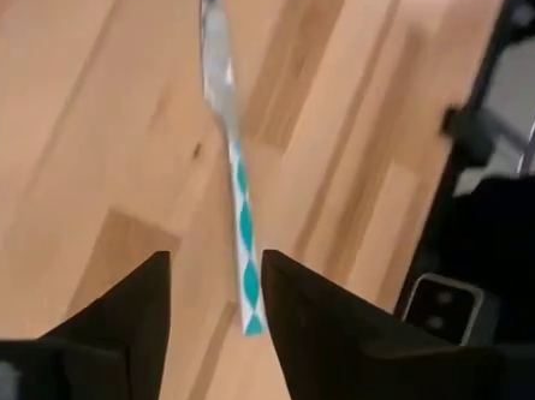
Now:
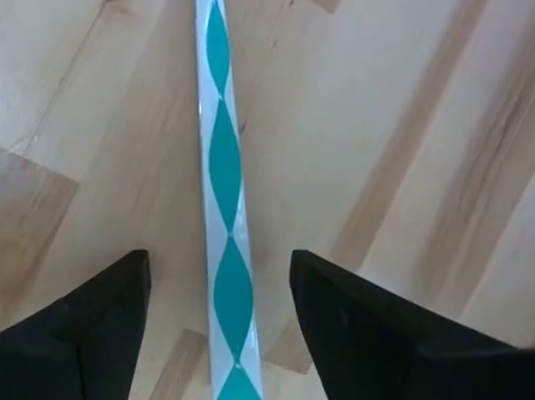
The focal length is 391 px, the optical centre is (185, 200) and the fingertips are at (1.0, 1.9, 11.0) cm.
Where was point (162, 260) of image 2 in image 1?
[216, 269]
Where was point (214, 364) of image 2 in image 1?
[240, 315]
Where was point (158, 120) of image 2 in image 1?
[213, 208]
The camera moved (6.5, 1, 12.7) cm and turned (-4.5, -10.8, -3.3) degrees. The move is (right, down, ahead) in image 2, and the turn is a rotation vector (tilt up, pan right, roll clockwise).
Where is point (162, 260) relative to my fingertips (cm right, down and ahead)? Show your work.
Match in image 1: (216, 269)
Lens distortion: small
With the camera's turn undone = (216, 269) rotated by (4.5, 10.8, 3.3) degrees = (288, 243)
Disparity in x = 288 - 162 = 126 px
Pixels from centre = 288 - 185 = 103 px
Depth = (focal length * move right - pixels from centre * move ahead) / disparity = (391 * 6.5 - 103 * 12.7) / 126 = (2541.5 - 1308.1) / 126 = 1233.4 / 126 = 9.8 cm
Right of the camera = (x - centre x) * depth / focal length = (162 - 185) * 9.8 / 391 = -0.6 cm
Down from the camera = (y - centre y) * depth / focal length = (260 - 200) * 9.8 / 391 = 1.5 cm
Offset = (right, down, depth) - fingertips = (-0.6, 1.5, 9.8) - (1.0, 1.9, 11.0) = (-1.6, -0.4, -1.2) cm
Would closing now pinch that exact spot? yes
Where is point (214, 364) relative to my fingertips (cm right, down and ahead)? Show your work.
Match in image 1: (240, 315)
Lens distortion: small
With the camera's turn undone = (240, 315) rotated by (4.5, 10.8, 3.3) degrees = (310, 292)
Disparity in x = 310 - 214 = 96 px
Pixels from centre = 310 - 185 = 125 px
Depth = (focal length * move right - pixels from centre * move ahead) / disparity = (391 * 6.5 - 125 * 12.7) / 96 = (2541.5 - 1587.5) / 96 = 954 / 96 = 9.9 cm
Right of the camera = (x - centre x) * depth / focal length = (214 - 185) * 9.9 / 391 = 0.7 cm
Down from the camera = (y - centre y) * depth / focal length = (364 - 200) * 9.9 / 391 = 4.2 cm
Offset = (right, down, depth) - fingertips = (0.7, 4.2, 9.9) - (1.0, 1.9, 11.0) = (-0.3, 2.3, -1.1) cm
Would closing now pinch that exact spot? maybe
